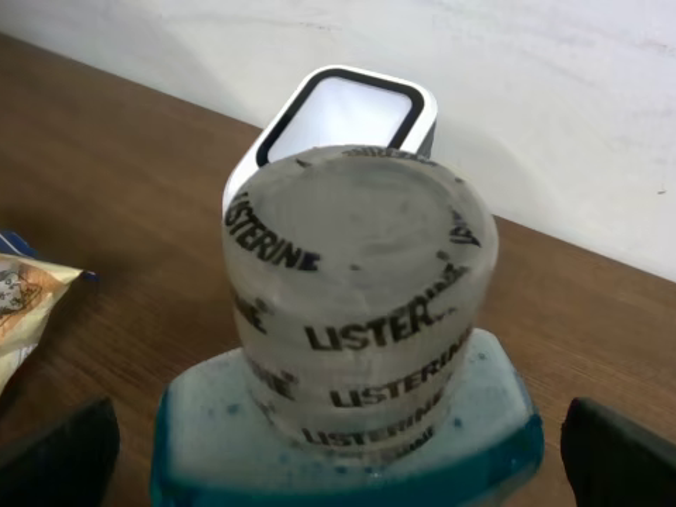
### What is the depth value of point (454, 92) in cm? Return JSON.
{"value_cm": 29.2}

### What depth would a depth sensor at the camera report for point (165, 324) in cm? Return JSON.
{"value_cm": 25.6}

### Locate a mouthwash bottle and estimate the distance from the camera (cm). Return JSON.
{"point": [357, 283], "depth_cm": 4.6}

